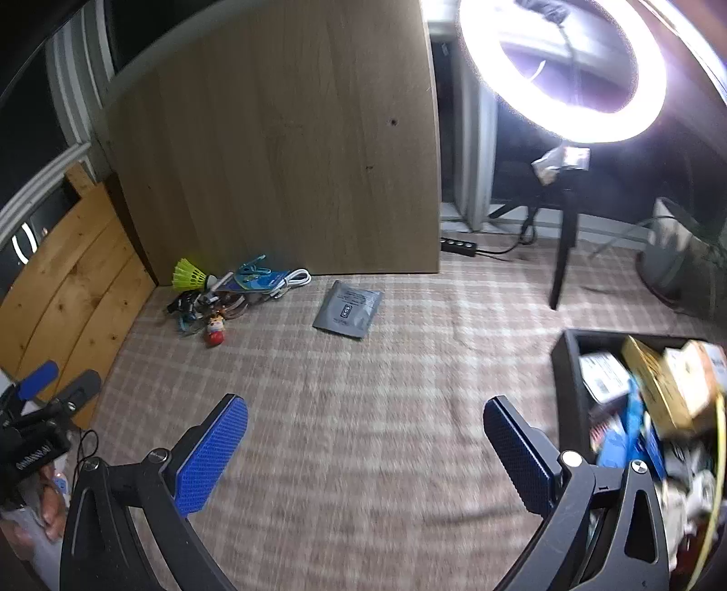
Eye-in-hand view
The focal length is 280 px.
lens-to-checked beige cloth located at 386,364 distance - 0.307 m
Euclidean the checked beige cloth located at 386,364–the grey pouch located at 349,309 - 0.093 m
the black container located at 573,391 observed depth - 0.206 m
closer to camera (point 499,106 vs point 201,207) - point 499,106
